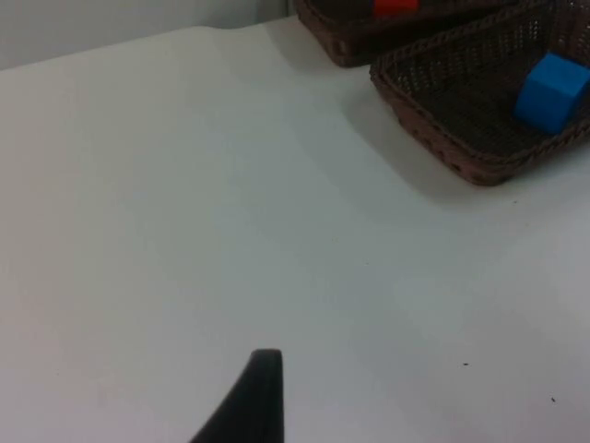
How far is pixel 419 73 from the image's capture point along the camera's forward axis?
23.57 inches

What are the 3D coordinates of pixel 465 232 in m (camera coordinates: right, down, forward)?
(0.150, 0.000, 0.510)

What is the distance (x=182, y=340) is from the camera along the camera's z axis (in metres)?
0.442

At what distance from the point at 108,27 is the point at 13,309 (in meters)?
0.385

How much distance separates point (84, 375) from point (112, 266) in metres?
0.100

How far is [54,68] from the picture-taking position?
2.226ft

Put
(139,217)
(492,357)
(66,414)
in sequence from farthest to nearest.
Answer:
(139,217) > (492,357) > (66,414)

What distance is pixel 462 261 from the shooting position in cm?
48.9

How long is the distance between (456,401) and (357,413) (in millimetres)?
73

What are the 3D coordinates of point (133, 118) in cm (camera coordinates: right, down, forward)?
(-17.9, -12.3, 61.7)

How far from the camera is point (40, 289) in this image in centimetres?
47.4

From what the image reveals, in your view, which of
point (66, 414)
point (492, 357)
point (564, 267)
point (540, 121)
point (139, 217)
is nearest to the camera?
point (66, 414)

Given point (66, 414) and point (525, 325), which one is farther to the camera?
point (525, 325)

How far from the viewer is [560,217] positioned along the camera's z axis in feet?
1.705

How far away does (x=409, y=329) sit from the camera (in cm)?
44.7

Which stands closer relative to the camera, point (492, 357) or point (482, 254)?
point (492, 357)

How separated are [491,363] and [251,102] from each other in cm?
37.5

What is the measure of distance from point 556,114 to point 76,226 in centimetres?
46.8

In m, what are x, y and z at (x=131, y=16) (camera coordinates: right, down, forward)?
(-0.203, -0.261, 0.692)

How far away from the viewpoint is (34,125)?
612 millimetres

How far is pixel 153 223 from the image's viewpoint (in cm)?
52.0

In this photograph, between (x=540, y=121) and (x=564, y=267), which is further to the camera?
(x=540, y=121)

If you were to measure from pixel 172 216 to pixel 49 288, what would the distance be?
12.1cm
